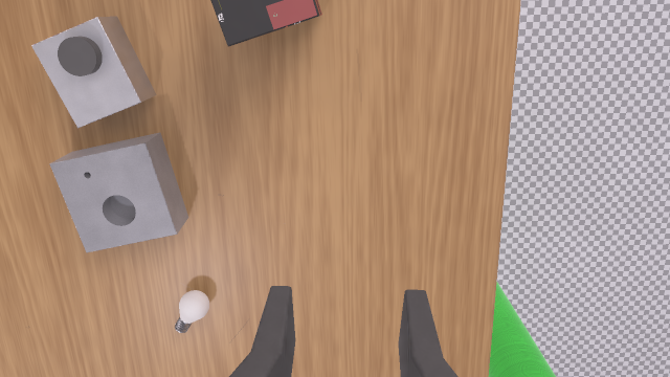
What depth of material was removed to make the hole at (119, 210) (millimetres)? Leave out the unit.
14
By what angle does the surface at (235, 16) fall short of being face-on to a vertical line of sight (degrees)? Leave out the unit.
0
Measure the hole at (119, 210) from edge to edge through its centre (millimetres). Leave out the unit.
25
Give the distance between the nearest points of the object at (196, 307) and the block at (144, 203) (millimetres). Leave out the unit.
61
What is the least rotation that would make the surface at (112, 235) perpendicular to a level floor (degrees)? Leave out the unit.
90
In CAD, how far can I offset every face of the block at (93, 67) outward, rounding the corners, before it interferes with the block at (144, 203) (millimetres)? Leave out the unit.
20
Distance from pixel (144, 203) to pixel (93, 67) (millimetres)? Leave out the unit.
102
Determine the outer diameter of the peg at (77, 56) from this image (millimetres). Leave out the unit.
25
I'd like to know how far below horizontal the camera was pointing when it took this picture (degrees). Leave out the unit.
71
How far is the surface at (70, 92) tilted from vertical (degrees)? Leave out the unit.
90
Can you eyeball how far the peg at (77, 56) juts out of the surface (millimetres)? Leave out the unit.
9
